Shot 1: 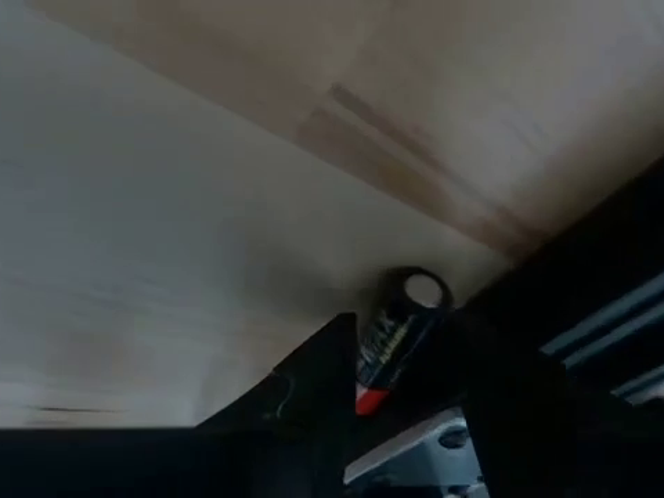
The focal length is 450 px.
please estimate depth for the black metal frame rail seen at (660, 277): 9.6 centimeters.
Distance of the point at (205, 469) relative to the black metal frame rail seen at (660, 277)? 10.4 centimeters.
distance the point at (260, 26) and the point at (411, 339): 7.8 centimeters.
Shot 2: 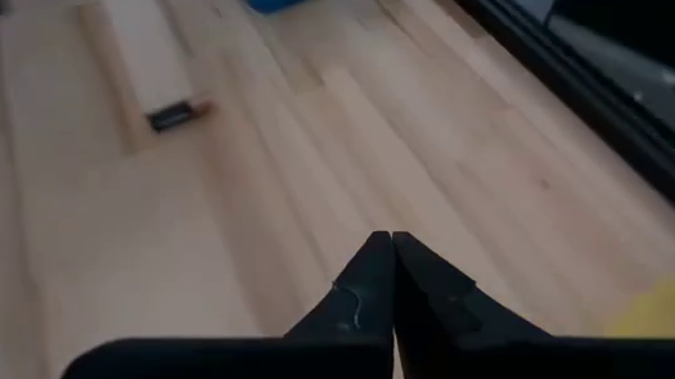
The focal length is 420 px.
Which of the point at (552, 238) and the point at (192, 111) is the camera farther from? The point at (192, 111).
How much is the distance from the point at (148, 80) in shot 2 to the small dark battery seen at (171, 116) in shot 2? 5.9 centimeters.
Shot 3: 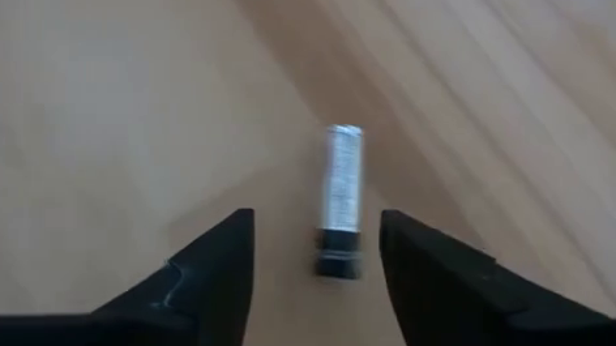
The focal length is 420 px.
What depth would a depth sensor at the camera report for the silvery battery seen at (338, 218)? 14.0 centimeters.
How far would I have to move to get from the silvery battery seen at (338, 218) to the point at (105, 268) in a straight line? 7.8 centimeters.
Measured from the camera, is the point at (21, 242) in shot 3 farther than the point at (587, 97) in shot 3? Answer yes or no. No.
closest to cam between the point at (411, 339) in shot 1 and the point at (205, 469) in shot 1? The point at (205, 469) in shot 1.
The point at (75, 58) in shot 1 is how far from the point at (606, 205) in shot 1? 10.7 centimeters.
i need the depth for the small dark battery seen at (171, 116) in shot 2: 31.1 centimeters.
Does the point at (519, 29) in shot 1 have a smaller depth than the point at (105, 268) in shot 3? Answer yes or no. Yes.
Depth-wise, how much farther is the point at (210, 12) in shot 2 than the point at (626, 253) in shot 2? 12.9 centimeters.
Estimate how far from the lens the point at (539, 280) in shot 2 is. 25.2 centimeters.
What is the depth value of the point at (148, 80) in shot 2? 34.5 centimeters.
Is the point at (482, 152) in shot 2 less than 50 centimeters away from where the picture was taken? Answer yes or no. Yes.
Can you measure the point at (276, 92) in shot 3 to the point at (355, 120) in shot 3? 3.1 centimeters.
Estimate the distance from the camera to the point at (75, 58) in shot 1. 6.2 centimeters.
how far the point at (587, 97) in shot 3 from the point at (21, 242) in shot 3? 21.3 centimeters.
